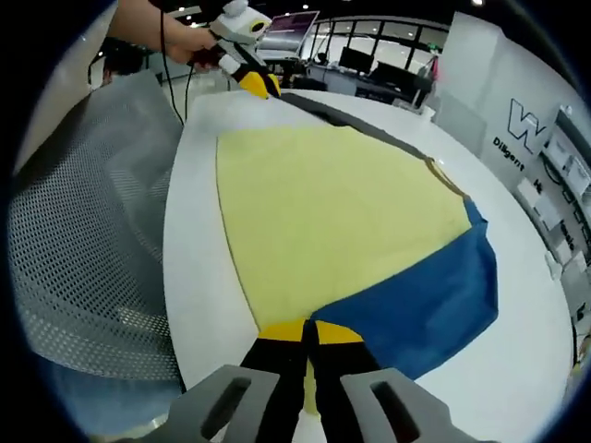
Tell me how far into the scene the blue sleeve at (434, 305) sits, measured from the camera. Judging by eye, the blue sleeve at (434, 305) is 0.146 m from the camera.
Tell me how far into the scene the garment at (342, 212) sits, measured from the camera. Judging by eye, the garment at (342, 212) is 0.205 m from the camera.
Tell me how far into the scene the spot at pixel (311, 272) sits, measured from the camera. Judging by eye, the spot at pixel (311, 272) is 0.156 m from the camera.
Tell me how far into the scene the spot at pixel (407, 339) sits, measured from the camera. Judging by eye, the spot at pixel (407, 339) is 0.125 m from the camera.
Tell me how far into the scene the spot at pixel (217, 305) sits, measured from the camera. Judging by eye, the spot at pixel (217, 305) is 0.127 m from the camera.
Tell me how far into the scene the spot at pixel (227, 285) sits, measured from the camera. Judging by eye, the spot at pixel (227, 285) is 0.138 m from the camera.
